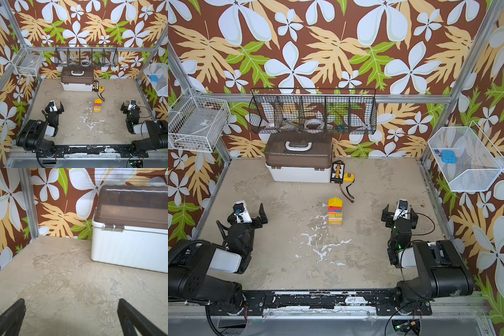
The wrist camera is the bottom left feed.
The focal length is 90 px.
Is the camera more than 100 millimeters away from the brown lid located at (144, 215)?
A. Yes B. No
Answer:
A
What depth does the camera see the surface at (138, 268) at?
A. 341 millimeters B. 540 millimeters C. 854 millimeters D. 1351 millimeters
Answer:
A
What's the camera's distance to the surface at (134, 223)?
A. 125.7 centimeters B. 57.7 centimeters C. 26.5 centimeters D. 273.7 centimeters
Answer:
C
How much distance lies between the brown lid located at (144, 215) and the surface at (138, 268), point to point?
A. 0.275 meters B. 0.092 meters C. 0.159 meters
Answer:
C
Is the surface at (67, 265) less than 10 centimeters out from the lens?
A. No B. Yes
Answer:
A
